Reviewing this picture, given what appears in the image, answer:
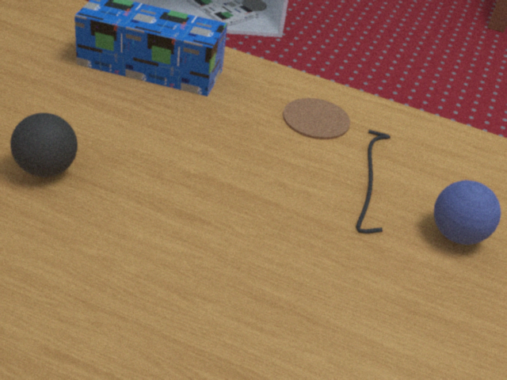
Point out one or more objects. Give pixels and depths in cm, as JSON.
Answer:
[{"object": "coaster", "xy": [316, 119], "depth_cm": 85.0}, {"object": "ball", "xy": [466, 212], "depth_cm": 66.9}]

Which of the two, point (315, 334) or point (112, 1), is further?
point (112, 1)

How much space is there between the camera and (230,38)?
7.959 feet

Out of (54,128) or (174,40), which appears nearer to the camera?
(54,128)

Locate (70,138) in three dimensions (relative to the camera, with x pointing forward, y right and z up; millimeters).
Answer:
(685, -186, 52)

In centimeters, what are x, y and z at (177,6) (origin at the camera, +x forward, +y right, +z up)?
(253.1, -28.7, 68.8)

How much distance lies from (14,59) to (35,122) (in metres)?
0.244

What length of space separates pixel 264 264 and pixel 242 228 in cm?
5.2

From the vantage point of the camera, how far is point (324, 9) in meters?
2.701

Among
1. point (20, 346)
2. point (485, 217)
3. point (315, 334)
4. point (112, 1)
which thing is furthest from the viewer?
point (112, 1)

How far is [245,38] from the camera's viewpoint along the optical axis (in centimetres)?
244.1

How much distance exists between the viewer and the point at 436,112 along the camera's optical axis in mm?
2219

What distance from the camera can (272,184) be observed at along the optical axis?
74.8 cm

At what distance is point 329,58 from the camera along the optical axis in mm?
2407

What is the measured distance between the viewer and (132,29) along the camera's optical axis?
0.830m

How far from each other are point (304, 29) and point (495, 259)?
1969 millimetres

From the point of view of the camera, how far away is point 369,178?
30.35 inches

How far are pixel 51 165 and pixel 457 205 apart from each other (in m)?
0.409
